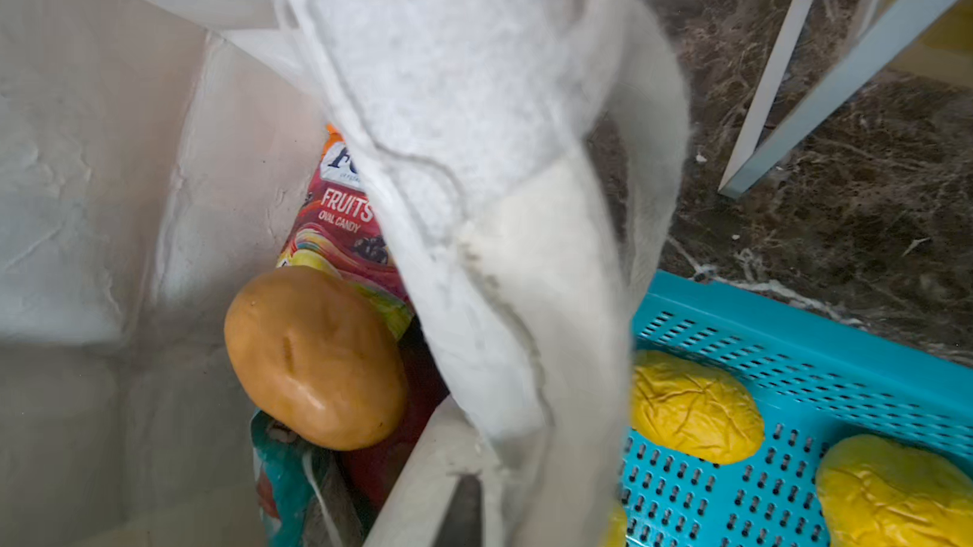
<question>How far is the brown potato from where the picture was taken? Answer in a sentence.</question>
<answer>The depth of the brown potato is 16.1 cm.</answer>
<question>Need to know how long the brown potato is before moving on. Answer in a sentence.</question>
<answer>The maximum extent of the brown potato is roughly 8.3 cm.</answer>
